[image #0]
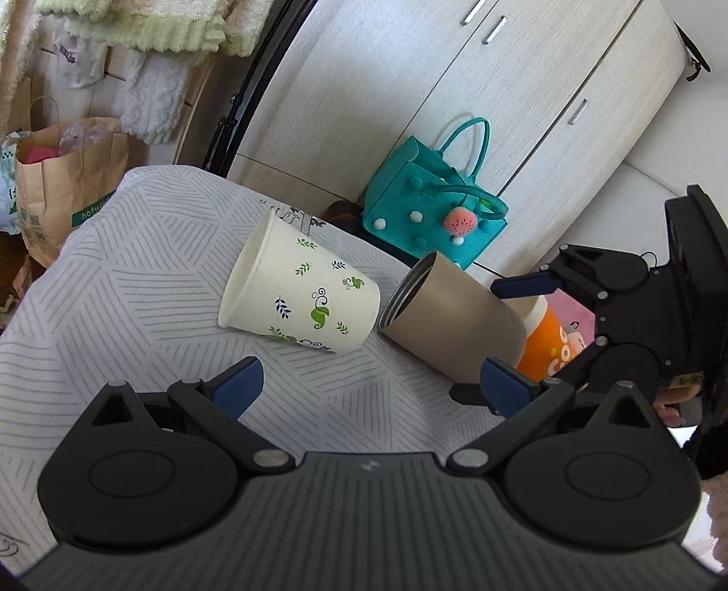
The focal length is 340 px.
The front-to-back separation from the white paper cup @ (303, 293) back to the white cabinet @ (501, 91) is 542 mm.
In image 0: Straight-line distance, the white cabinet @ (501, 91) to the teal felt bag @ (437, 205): 374 mm.
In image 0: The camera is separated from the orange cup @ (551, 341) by 287 mm.
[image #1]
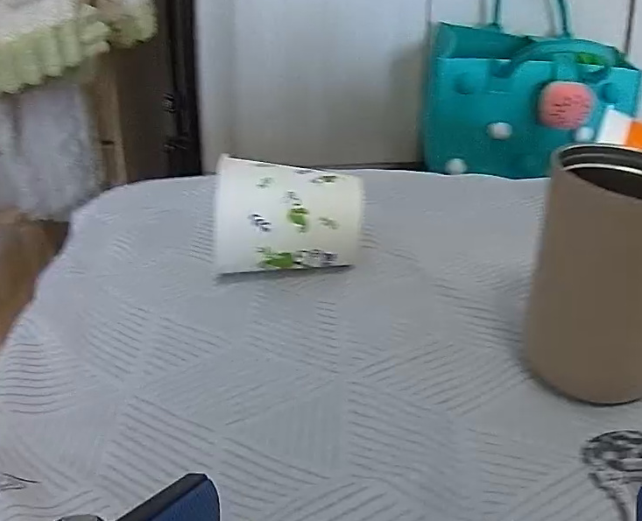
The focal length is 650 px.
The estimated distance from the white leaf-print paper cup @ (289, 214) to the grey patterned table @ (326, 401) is 111 mm.
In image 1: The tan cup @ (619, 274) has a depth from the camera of 238 mm.
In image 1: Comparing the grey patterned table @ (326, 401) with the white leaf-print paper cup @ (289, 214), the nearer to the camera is the grey patterned table.
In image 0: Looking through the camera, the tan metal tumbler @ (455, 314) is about 223 mm away.
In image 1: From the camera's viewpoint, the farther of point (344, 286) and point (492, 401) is point (344, 286).
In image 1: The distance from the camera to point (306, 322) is 337 mm.
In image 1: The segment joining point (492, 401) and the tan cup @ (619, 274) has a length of 82 mm.
